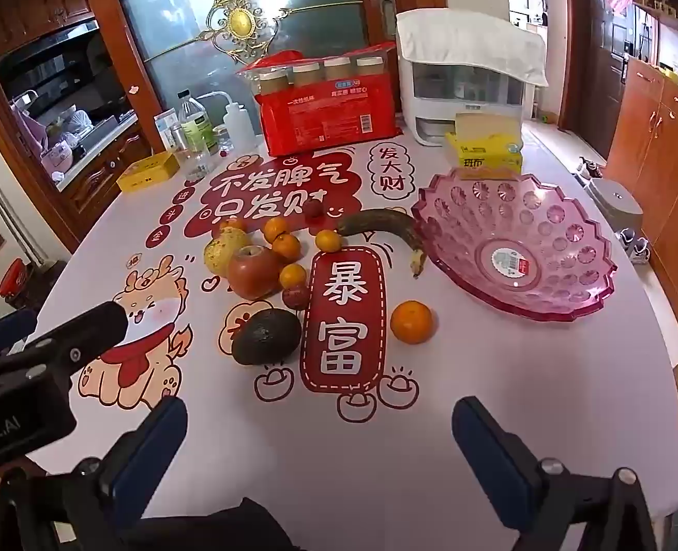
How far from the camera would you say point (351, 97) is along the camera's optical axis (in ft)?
1.906

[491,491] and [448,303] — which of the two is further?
[448,303]

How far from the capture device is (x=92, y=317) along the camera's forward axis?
3.83 inches

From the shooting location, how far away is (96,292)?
1.538 feet

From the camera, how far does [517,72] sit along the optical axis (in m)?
0.435

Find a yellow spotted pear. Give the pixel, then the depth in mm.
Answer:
(222, 249), 398 mm

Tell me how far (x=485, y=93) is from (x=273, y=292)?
0.553 meters

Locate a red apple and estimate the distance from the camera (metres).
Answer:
(254, 272), 0.370 metres

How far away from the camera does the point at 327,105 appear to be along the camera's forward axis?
58.6 cm

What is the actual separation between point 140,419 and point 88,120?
193.7cm

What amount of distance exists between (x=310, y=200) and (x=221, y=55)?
0.548 metres

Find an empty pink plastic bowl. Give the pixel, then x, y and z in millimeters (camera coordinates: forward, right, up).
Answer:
(515, 250), at (397, 250, 40)

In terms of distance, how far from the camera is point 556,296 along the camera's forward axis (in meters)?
0.314

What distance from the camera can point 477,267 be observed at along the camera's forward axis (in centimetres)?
38.5

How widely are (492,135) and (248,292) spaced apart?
0.507 meters

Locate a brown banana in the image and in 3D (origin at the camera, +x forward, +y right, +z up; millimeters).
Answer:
(386, 227), at (443, 68, 69)

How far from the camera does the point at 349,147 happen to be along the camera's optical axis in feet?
2.142

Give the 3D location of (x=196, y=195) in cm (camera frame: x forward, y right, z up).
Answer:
(61.8, -30.3, 17.8)

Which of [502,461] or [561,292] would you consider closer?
[502,461]

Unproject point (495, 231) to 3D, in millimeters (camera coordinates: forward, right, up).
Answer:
(423, 230, 69)

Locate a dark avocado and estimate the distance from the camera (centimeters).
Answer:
(266,337), 31.2 centimeters

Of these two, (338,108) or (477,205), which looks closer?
(477,205)
